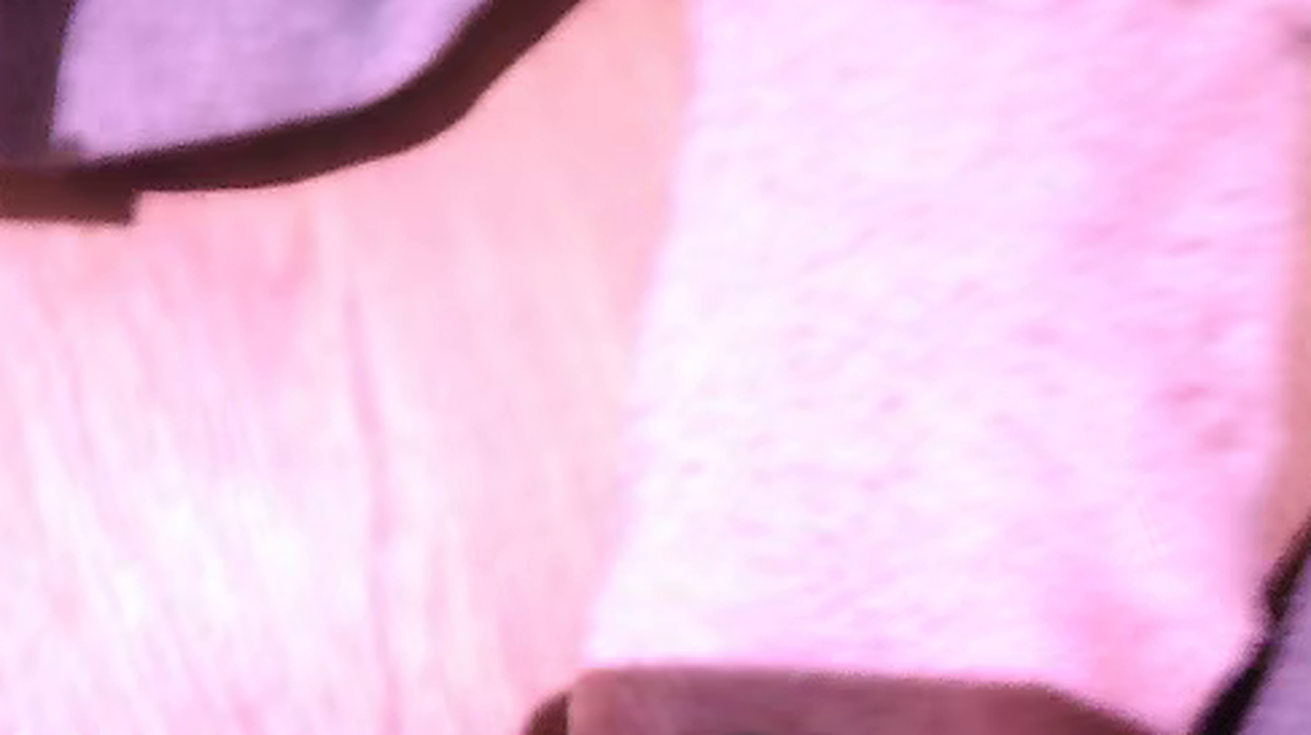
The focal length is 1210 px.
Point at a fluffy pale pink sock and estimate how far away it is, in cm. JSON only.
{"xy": [959, 343], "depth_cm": 16.0}
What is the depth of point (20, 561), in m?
0.15
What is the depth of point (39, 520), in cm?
15.2
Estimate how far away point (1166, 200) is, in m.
0.17
